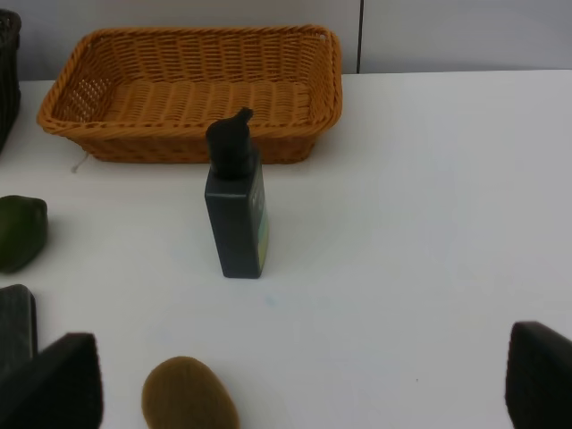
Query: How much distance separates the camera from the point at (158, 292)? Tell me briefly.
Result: The depth is 460 millimetres.
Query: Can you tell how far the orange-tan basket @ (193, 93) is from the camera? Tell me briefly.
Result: Maybe 666 millimetres.
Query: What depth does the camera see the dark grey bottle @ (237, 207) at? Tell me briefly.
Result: 387 millimetres.
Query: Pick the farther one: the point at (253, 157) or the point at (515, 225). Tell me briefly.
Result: The point at (515, 225) is further away.
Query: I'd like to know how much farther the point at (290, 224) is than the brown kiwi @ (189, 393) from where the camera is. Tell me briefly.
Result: Something like 150 millimetres.
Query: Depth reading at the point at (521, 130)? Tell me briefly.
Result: It's 586 millimetres away.
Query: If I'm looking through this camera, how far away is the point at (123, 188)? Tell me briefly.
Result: 554 millimetres.
